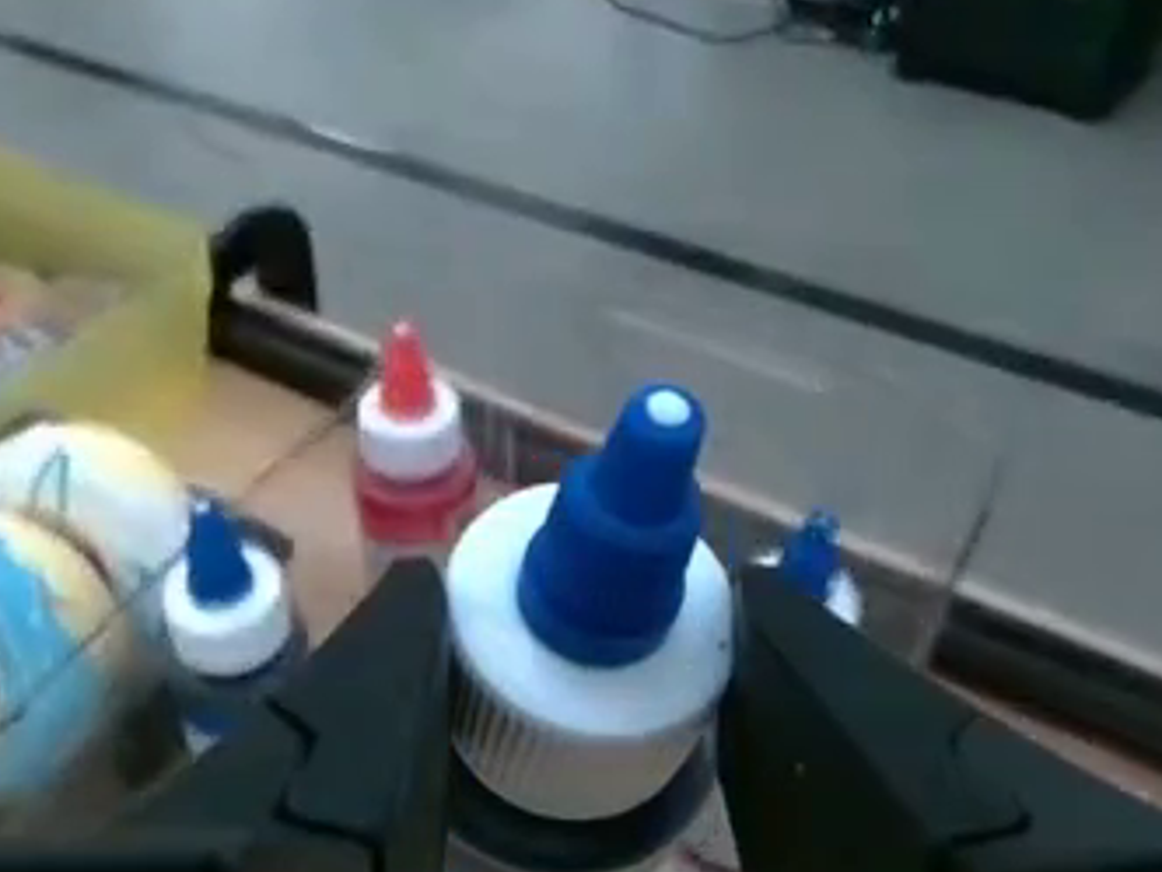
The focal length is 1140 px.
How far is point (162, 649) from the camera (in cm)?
31.9
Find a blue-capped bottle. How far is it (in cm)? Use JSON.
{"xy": [589, 593], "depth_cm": 9.3}
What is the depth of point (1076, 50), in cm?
227.8
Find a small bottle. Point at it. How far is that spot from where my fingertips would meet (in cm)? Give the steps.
Where the fingertips would meet: pixel (589, 615), depth: about 10.9 cm
Small bottle: pixel (418, 464), depth: about 30.8 cm
Forward = object depth - fingertip depth = 30.8 - 10.9 = 19.9 cm
Right of the fingertips: about -2.7 cm
Down from the fingertips: about -0.7 cm
Straight-line distance = sqrt(forward^2 + right^2 + down^2) = sqrt(19.9^2 + (-2.7)^2 + (-0.7)^2) = 20.1 cm
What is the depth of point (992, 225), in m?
2.053
